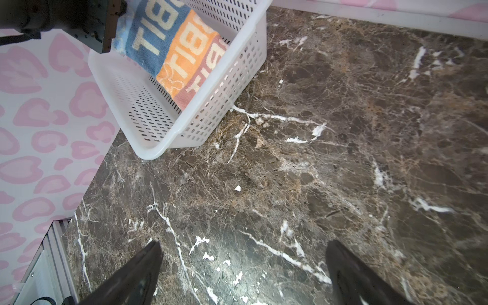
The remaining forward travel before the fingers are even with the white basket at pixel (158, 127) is 0.219 m.
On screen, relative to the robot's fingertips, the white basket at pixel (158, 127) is higher.
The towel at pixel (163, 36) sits 0.315 m from the gripper's fingertips.
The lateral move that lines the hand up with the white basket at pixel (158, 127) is 0.141 m to the left.
